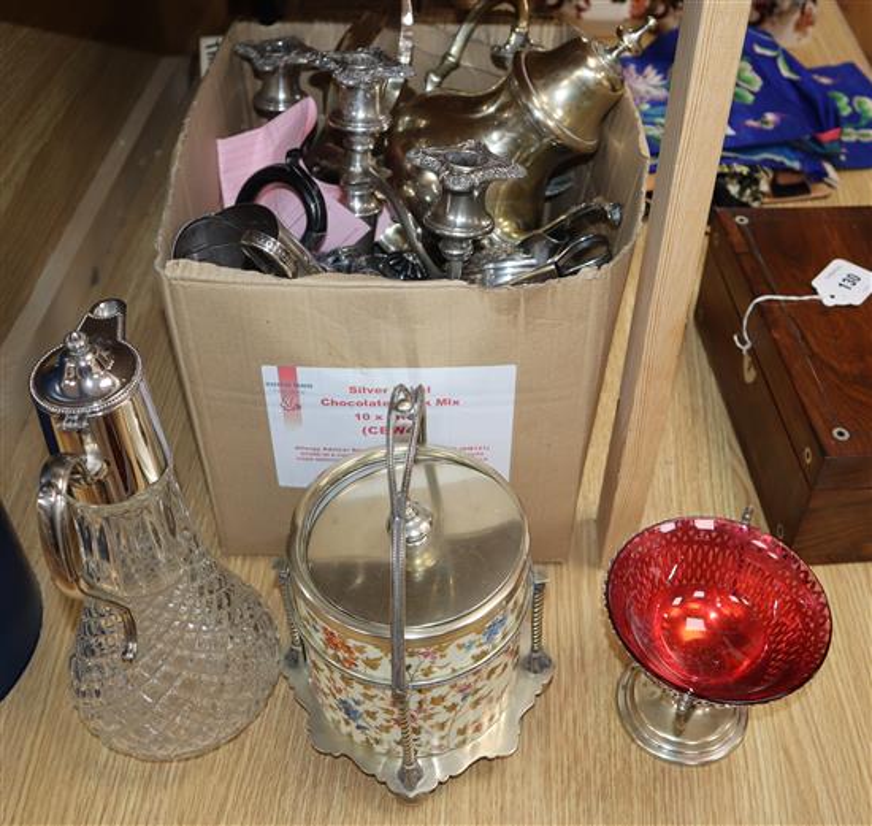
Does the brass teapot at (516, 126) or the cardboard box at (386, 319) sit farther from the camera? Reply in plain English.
Seen from the camera, of the brass teapot at (516, 126) and the cardboard box at (386, 319) the further one is the brass teapot.
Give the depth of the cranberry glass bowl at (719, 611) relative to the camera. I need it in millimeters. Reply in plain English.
In this image, the depth of the cranberry glass bowl at (719, 611) is roughly 969 millimetres.
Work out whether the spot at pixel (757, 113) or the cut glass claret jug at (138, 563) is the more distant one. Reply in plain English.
When the spot at pixel (757, 113) and the cut glass claret jug at (138, 563) are compared by camera distance, the farther is the spot at pixel (757, 113).
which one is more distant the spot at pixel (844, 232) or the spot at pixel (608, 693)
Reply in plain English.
Between the spot at pixel (844, 232) and the spot at pixel (608, 693), the object deeper in the scene is the spot at pixel (844, 232).
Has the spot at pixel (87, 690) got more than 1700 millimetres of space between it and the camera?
no
